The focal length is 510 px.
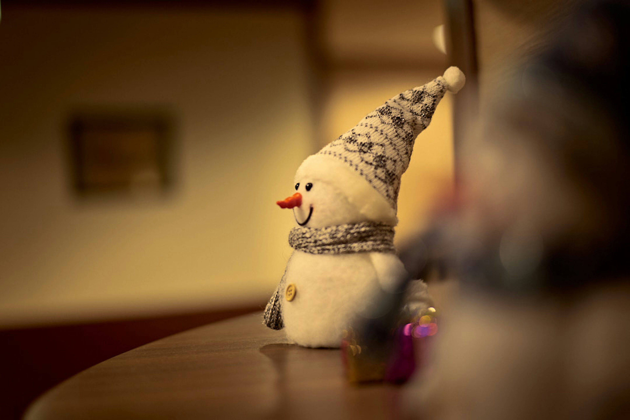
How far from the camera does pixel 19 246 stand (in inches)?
115

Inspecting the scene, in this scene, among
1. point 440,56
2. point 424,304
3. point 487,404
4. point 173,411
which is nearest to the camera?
point 487,404

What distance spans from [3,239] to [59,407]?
2974 millimetres

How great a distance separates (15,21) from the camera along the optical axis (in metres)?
2.94

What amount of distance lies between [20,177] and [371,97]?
203 cm

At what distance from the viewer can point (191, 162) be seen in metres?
3.13

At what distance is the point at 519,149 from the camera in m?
0.28

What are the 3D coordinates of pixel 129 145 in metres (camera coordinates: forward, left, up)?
(3.03, 1.10, 0.38)

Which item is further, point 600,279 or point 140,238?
point 140,238

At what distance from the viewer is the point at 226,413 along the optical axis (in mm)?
356

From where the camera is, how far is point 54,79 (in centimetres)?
300

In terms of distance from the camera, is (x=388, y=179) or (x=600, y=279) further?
(x=388, y=179)

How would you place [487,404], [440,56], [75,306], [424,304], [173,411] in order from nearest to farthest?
[487,404] < [173,411] < [424,304] < [440,56] < [75,306]

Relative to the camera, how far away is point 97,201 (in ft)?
9.89

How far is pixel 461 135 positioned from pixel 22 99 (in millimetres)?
3008

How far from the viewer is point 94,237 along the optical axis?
2992 mm

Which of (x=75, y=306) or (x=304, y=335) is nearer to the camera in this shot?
(x=304, y=335)

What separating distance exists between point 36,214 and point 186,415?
9.81ft

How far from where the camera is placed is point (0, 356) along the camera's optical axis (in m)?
2.07

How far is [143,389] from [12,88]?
10.2 feet

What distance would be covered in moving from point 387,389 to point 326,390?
5cm

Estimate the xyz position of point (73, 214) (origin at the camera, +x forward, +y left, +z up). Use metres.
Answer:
(2.98, 1.40, -0.03)

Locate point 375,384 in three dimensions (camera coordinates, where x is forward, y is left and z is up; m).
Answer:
(0.40, -0.05, -0.14)
